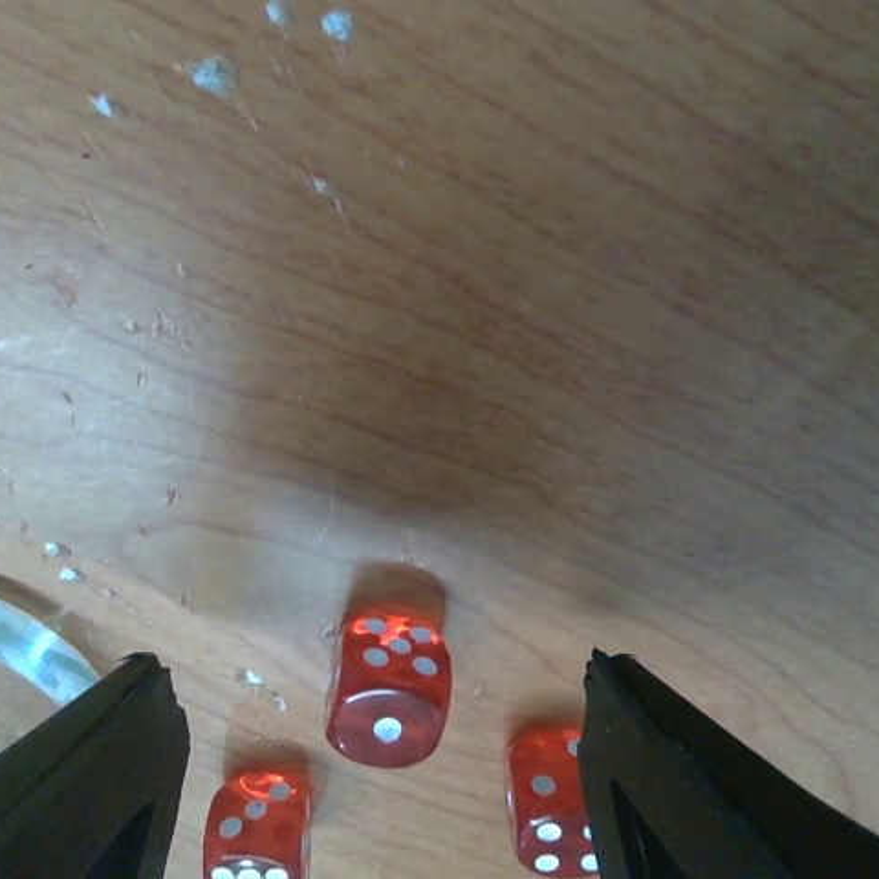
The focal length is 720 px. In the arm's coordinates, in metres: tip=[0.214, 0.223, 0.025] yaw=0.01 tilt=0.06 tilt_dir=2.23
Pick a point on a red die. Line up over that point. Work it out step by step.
Red die: at (259, 815)
Spot straight below the gripper: (381, 683)
Error right in the picture ≈ -0.019 m
Error up in the picture ≈ -0.033 m
Picture right, in the arm's axes = (cos(yaw), sin(yaw)) = (cos(0.01), sin(0.01)) = (1.000, 0.010)
Picture up, in the arm's axes = (-sin(yaw), cos(yaw)) = (-0.010, 1.000)
Move = error right × picture right + error up × picture up = -0.019 × (1.000, 0.010) + (-0.033) × (-0.010, 1.000) = (-0.019, -0.033) m
Target = tip + move = (0.214, 0.223) + (-0.019, -0.033) = (0.195, 0.190) m
Distance to move = √((-0.019)² + (-0.033)²) = 0.038 m
Already lined up (within 0.02 m)? 0.038 ≥ 0.02, so no
